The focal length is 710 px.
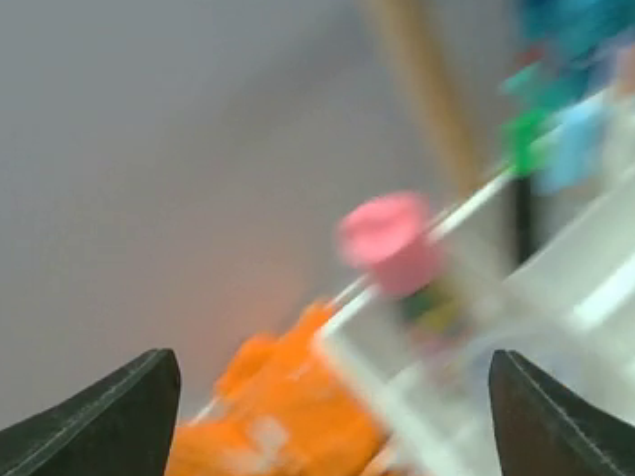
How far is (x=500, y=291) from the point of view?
1.299 feet

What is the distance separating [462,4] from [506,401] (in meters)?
0.70

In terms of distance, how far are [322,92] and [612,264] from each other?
0.39m

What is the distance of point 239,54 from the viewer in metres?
0.67

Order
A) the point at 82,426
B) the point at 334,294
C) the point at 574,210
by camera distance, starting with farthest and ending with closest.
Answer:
1. the point at 334,294
2. the point at 574,210
3. the point at 82,426

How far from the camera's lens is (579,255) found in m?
0.39

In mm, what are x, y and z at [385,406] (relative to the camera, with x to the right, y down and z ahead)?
(34, 83, 343)

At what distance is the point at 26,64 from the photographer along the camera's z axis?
59.1 cm

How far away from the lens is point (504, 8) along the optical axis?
784 mm

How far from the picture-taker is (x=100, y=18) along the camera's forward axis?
60.4cm

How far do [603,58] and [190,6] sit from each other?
1.194 feet

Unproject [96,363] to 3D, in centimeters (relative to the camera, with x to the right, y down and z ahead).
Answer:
(-22.2, 12.7, 71.9)

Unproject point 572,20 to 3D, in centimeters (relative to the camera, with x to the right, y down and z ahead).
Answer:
(16.6, -14.1, 45.6)

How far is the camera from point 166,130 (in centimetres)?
66.4

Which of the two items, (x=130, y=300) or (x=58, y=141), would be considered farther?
(x=130, y=300)

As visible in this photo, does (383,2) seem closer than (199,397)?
Yes

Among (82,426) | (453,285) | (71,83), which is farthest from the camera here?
(71,83)

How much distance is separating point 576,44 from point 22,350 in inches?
21.69

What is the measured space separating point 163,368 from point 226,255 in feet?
1.99

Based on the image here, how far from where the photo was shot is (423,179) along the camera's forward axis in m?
0.82

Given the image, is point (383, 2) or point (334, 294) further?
point (334, 294)

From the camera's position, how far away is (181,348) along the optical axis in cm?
75.7

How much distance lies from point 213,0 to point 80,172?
0.630 feet
